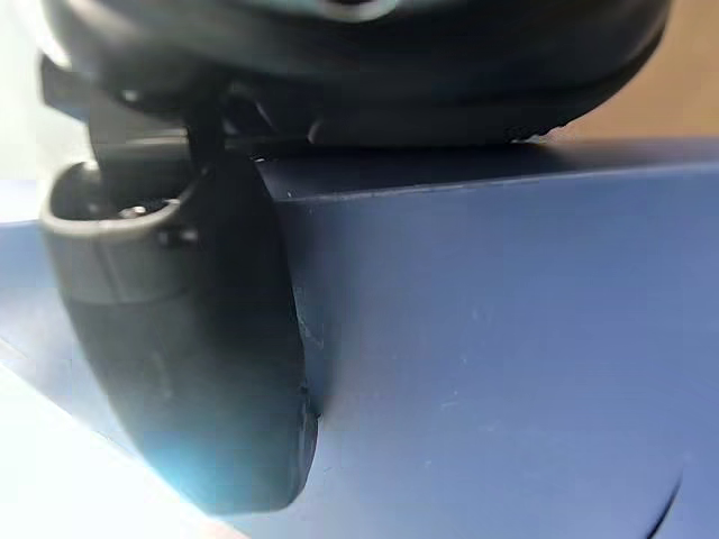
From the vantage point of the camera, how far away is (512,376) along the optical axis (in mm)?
94

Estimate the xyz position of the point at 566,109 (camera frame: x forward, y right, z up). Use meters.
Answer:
(0.076, 0.045, 0.036)

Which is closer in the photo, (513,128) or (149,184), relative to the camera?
(149,184)

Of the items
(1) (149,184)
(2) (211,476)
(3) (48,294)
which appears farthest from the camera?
(3) (48,294)

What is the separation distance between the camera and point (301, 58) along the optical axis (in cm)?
4.9

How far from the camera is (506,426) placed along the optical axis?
0.103m

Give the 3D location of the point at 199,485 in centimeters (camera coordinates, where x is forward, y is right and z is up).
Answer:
(7.5, -3.7, -4.7)

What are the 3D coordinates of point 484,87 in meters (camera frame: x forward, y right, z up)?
(0.063, 0.022, 0.034)

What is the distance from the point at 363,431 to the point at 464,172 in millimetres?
75

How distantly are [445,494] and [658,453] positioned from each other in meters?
0.077

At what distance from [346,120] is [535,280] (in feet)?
0.197

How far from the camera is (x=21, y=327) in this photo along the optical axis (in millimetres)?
108

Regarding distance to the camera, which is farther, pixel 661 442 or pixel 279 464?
pixel 661 442

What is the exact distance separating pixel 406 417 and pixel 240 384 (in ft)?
0.166

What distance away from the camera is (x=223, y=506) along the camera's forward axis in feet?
0.263

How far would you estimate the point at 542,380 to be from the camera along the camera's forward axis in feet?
0.315

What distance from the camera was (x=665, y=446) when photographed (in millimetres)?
115

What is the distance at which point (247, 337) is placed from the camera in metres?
0.063

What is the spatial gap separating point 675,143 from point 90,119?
5.44 inches

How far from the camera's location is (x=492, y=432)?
4.06 inches

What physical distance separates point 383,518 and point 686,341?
0.107 meters

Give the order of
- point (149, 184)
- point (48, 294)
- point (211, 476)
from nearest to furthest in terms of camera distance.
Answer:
point (149, 184)
point (211, 476)
point (48, 294)

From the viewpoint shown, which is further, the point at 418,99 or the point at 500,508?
the point at 500,508
